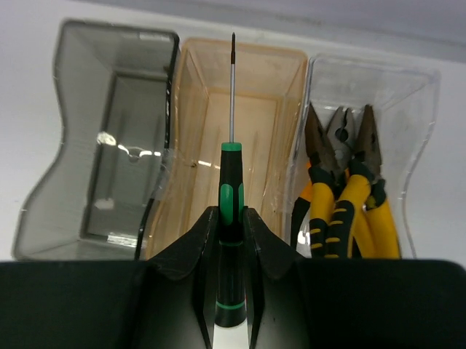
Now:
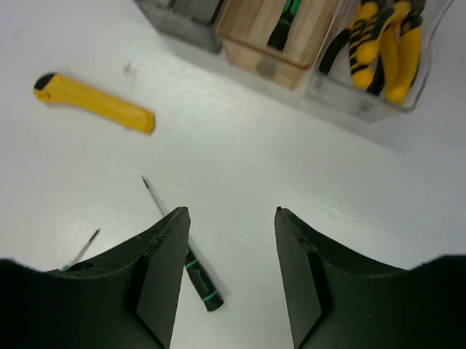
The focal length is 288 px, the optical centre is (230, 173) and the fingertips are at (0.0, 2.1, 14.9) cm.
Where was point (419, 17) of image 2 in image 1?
[383, 191]
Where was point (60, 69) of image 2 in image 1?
out of view
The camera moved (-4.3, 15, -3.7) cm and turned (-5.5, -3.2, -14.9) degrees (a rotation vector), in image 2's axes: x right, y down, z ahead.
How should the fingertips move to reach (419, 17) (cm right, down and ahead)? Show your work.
Same point in image 1: (383, 191)
Lens distortion: small
With the camera's turn undone = (383, 191) rotated by (5.5, 3.2, 14.9) degrees = (396, 206)
Parallax in y = 206 - 17 = 189 px
Pixels from centre = 206 - 173 = 33 px
Depth = (focal length * move down - pixels from centre * move ahead) / parallax = (288 * 15 - 33 * (-3.7)) / 189 = (4320 - (-122.1)) / 189 = 4442.1 / 189 = 23.5 cm
Right of the camera ≈ 15.7 cm
Down from the camera ≈ -13.0 cm
Offset = (right, down, depth) - fingertips = (15.7, -13.0, 23.5) - (0.0, 2.1, 14.9) = (15.7, -15.1, 8.6) cm
Between the fingers? no
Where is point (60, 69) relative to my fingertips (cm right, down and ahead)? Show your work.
Same point in image 1: out of view, so can't triangulate
Depth ≈ 29.8 cm
Right of the camera ≈ -17.9 cm
Down from the camera ≈ -10.9 cm
Offset = (right, down, depth) - fingertips = (-17.9, -10.9, 29.8) - (0.0, 2.1, 14.9) = (-17.9, -13.0, 14.9) cm
Between the fingers? no
